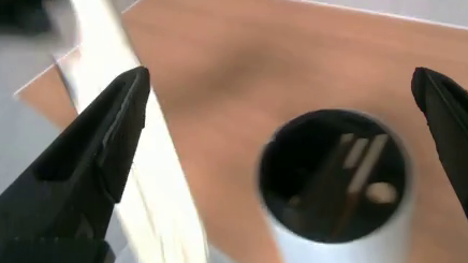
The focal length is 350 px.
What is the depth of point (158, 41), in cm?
100.0
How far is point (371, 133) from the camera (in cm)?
35.6
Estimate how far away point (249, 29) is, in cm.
92.3
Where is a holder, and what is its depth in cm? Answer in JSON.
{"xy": [333, 177], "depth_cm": 33.8}
